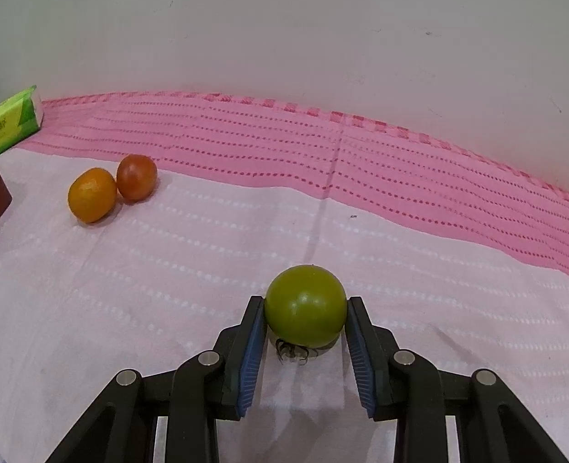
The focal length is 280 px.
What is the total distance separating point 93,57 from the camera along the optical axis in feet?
0.966

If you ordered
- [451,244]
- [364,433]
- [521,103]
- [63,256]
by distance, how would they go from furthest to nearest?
1. [521,103]
2. [451,244]
3. [63,256]
4. [364,433]

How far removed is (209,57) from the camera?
0.923 feet

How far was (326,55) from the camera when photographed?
25.6 cm

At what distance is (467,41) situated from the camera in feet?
0.642

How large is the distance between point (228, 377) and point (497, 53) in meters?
0.355

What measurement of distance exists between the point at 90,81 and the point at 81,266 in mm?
367

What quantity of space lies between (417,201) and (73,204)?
253mm

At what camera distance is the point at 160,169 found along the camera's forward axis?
211 mm

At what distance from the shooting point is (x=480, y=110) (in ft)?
0.792

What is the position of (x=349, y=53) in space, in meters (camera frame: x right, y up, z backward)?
(0.065, 0.187, -0.248)

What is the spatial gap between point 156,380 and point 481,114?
1.192 feet

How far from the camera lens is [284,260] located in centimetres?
15.9

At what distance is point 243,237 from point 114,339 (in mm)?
97

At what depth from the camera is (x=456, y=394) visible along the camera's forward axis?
0.060 metres

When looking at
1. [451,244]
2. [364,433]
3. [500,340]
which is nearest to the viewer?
[364,433]

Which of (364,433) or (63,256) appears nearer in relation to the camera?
(364,433)

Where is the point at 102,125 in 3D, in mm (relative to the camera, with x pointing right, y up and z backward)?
(-217, 123, -264)

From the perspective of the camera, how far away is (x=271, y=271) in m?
0.154

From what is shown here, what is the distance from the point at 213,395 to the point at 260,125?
0.248m

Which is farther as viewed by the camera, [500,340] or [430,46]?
[430,46]

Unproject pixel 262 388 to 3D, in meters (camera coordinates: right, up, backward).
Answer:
(-0.011, -0.069, -0.110)

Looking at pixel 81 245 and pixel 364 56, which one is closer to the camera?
pixel 81 245
